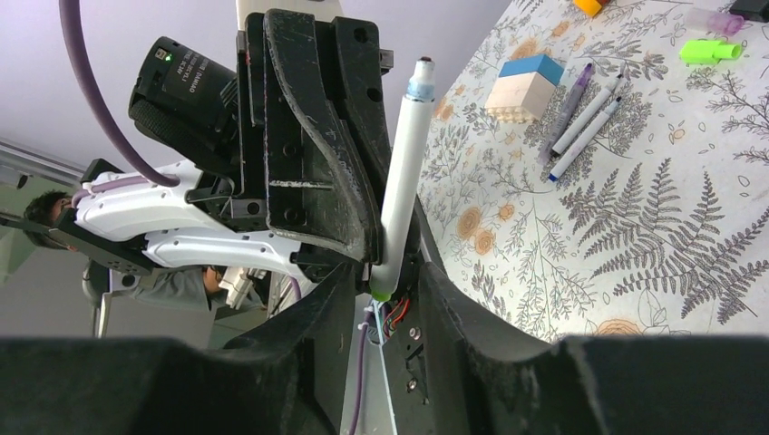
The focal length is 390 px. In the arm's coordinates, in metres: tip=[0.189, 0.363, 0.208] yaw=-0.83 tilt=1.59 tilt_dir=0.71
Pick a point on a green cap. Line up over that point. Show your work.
Green cap: at (700, 52)
Where the gripper would land: (386, 270)
Error right in the picture ≈ 0.123 m
Error up in the picture ≈ 0.189 m
Picture right, in the arm's axes = (cos(yaw), sin(yaw)) = (cos(-0.83), sin(-0.83)) = (0.675, -0.738)
Picture up, in the arm's axes = (-sin(yaw), cos(yaw)) = (0.738, 0.675)
Move = error right × picture right + error up × picture up = 0.123 × (0.675, -0.738) + 0.189 × (0.738, 0.675) = (0.223, 0.037) m
New position = tip + move = (0.189, 0.363) + (0.223, 0.037) = (0.412, 0.400) m
Distance to move = √(0.223² + 0.037²) = 0.226 m
Lined up before the move (within 0.02 m)? 0.226 ≥ 0.02, so no
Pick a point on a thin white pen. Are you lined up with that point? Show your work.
Thin white pen: at (601, 118)
Where the gripper would land: (386, 270)
Error right in the picture ≈ 0.047 m
Error up in the picture ≈ 0.205 m
Picture right, in the arm's axes = (cos(yaw), sin(yaw)) = (cos(-0.83), sin(-0.83)) = (0.675, -0.738)
Picture up, in the arm's axes = (-sin(yaw), cos(yaw)) = (0.738, 0.675)
Move = error right × picture right + error up × picture up = 0.047 × (0.675, -0.738) + 0.205 × (0.738, 0.675) = (0.183, 0.104) m
New position = tip + move = (0.189, 0.363) + (0.183, 0.104) = (0.372, 0.467) m
Distance to move = √(0.183² + 0.104²) = 0.210 m
Lined up (within 0.02 m)? 0.210 ≥ 0.02, so no
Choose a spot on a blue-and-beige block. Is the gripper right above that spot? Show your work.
Blue-and-beige block: at (527, 82)
Where the gripper would land: (386, 270)
Error right in the picture ≈ 0.015 m
Error up in the picture ≈ 0.289 m
Picture right, in the arm's axes = (cos(yaw), sin(yaw)) = (cos(-0.83), sin(-0.83)) = (0.675, -0.738)
Picture up, in the arm's axes = (-sin(yaw), cos(yaw)) = (0.738, 0.675)
Move = error right × picture right + error up × picture up = 0.015 × (0.675, -0.738) + 0.289 × (0.738, 0.675) = (0.223, 0.184) m
New position = tip + move = (0.189, 0.363) + (0.223, 0.184) = (0.412, 0.547) m
Distance to move = √(0.223² + 0.184²) = 0.289 m
Lined up (within 0.02 m)? 0.289 ≥ 0.02, so no
